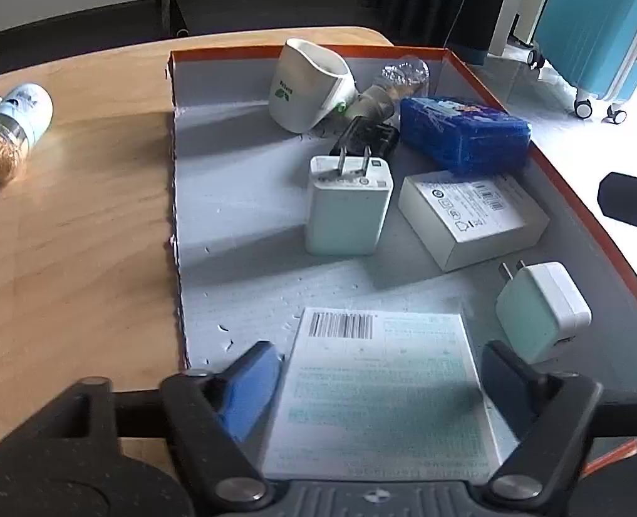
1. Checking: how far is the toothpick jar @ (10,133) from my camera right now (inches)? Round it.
Somewhere near 9 inches.
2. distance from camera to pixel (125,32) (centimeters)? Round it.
Estimated at 115 centimeters.
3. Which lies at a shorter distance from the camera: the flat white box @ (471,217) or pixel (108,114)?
The nearer one is the flat white box @ (471,217).
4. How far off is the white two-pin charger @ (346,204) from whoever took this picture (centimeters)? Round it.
Depth: 22 centimeters.
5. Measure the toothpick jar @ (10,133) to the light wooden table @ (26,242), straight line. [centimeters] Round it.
Straight line: 7 centimeters.
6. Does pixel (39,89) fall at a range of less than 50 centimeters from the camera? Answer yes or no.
Yes.
